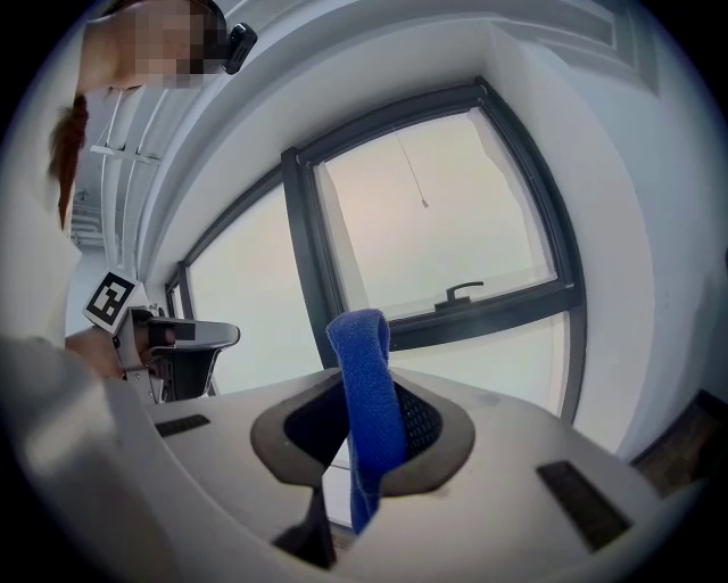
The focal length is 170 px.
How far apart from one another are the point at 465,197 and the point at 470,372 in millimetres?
612

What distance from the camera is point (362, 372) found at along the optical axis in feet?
0.246

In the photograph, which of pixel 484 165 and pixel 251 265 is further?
pixel 251 265

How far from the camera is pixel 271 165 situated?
2.272 ft

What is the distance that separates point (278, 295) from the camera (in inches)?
32.06

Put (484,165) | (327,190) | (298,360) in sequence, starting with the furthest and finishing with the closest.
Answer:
(298,360), (327,190), (484,165)

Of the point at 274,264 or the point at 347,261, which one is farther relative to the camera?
the point at 274,264

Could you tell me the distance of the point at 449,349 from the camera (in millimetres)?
531

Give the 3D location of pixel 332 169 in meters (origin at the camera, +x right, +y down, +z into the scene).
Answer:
(-0.151, -0.531, 0.673)

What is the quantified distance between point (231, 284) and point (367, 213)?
3.325 ft

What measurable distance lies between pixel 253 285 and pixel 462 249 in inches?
41.34

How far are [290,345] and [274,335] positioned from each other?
12.2 cm

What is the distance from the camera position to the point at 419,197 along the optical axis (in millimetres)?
565

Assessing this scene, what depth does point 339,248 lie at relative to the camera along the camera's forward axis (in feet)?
2.243

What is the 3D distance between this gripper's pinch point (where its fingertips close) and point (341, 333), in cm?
3.4

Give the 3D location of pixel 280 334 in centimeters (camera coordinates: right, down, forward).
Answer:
(-45.3, 24.7, 83.1)

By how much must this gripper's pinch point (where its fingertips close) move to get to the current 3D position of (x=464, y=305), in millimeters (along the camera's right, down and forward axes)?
(318, 5, 391)

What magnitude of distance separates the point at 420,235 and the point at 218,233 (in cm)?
138.0

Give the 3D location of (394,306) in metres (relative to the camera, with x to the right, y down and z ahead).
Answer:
(0.103, 0.072, 0.627)

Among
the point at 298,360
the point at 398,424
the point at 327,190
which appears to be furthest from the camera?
the point at 298,360

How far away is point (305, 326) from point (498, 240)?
85.0 centimetres

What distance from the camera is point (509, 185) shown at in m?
0.444

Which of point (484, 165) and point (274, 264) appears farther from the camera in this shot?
point (274, 264)

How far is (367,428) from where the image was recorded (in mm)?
61

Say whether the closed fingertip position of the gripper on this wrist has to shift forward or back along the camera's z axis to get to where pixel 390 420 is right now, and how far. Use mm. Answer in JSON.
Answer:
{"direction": "back", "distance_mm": 44}

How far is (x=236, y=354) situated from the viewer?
104.3 cm

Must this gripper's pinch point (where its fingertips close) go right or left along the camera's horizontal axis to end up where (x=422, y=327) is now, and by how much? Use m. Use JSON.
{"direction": "right", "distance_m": 0.185}
